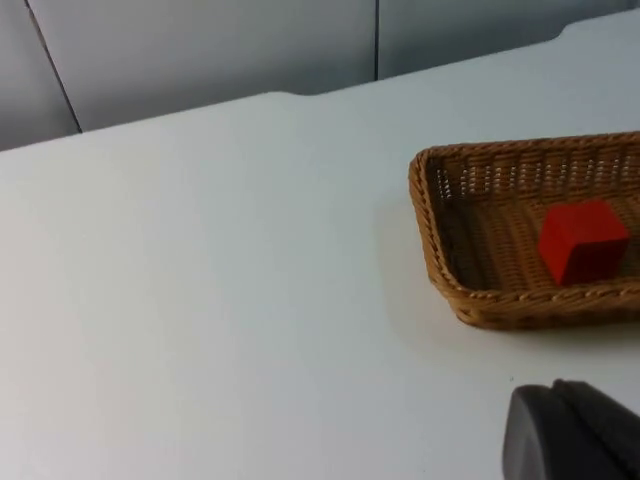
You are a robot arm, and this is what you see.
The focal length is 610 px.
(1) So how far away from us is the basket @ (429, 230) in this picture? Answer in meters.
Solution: Around 0.517 m.
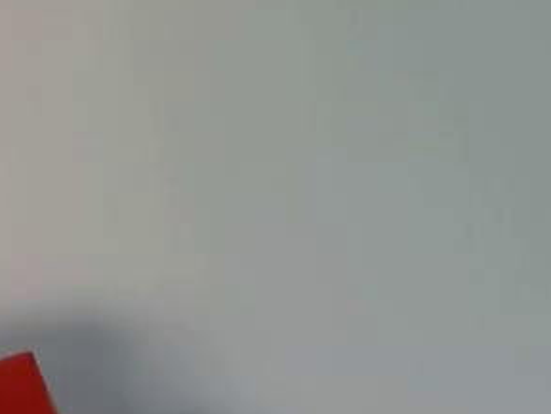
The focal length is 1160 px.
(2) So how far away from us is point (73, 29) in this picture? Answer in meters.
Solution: Around 0.704 m.
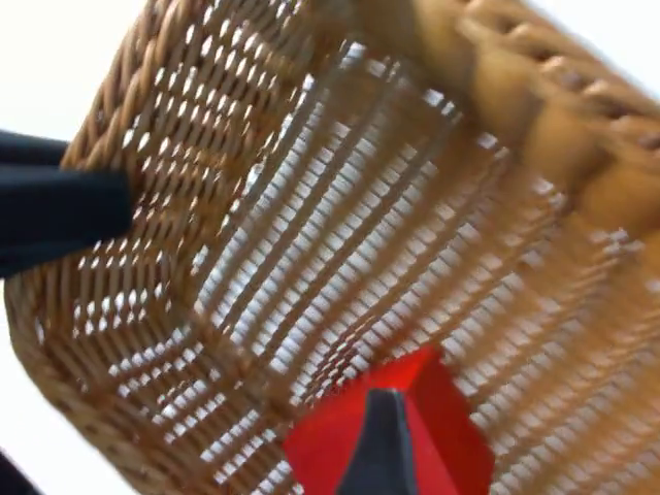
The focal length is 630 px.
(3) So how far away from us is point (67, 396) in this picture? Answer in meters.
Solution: Around 0.245 m.
